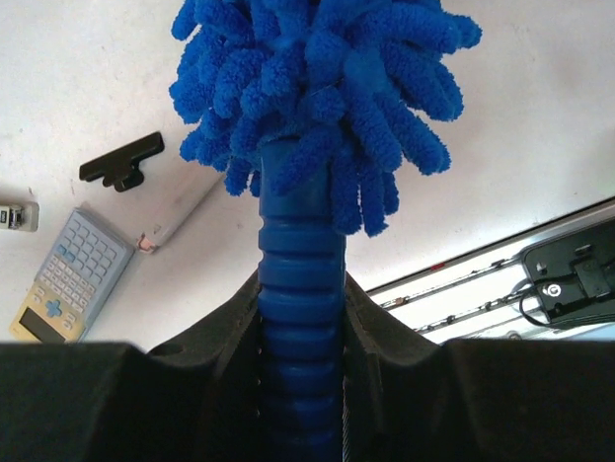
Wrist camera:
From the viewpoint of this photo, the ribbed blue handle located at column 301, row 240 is 10.7 cm away.
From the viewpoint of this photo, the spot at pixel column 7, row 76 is 43.5 cm away.
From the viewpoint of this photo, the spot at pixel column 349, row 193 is 10.6 cm away.
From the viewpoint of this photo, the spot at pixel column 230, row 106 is 10.1 cm away.
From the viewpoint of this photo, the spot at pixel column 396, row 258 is 35.0 cm away.
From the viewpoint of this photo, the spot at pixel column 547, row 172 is 32.3 cm away.
